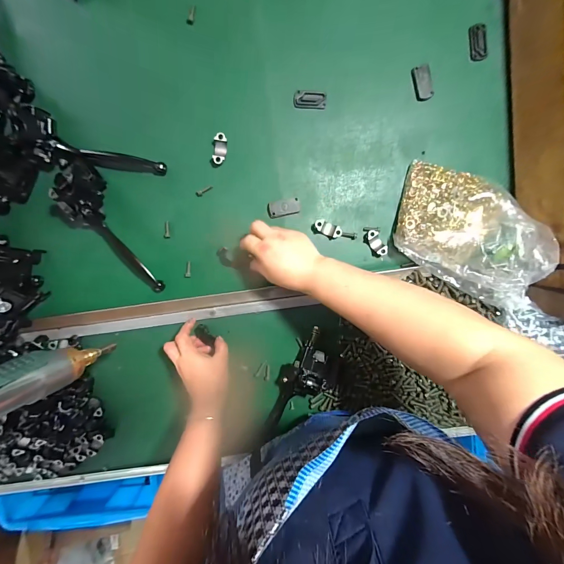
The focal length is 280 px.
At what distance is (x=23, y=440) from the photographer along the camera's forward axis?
0.468 meters

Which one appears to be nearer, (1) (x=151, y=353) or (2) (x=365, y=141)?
(2) (x=365, y=141)

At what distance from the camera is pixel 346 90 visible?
45.6 centimetres

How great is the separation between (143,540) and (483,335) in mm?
389

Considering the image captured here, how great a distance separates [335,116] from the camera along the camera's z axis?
449 millimetres

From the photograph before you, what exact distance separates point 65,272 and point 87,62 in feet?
1.058

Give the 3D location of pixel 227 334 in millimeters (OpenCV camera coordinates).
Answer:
(-93, 91, 489)

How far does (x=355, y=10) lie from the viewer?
1.462 feet

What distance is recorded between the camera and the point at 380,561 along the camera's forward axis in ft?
0.498

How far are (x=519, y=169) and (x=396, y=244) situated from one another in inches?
8.36

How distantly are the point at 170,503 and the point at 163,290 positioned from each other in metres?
0.282

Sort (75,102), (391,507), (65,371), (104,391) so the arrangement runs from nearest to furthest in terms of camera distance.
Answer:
(391,507), (65,371), (75,102), (104,391)

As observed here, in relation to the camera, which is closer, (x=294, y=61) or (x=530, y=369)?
(x=530, y=369)

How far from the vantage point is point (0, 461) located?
493 millimetres

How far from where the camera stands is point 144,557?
0.284 meters

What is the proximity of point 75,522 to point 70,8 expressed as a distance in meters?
1.067

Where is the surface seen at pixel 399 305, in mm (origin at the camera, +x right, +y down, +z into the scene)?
(121, 24, 293)

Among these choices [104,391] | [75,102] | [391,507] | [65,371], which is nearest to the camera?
[391,507]

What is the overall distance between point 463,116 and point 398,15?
185mm

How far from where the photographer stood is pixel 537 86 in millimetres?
389

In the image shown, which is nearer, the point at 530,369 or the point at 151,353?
the point at 530,369

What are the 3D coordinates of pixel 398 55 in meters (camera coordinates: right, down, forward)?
(0.183, -0.356, 0.447)

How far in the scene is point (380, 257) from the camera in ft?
1.533
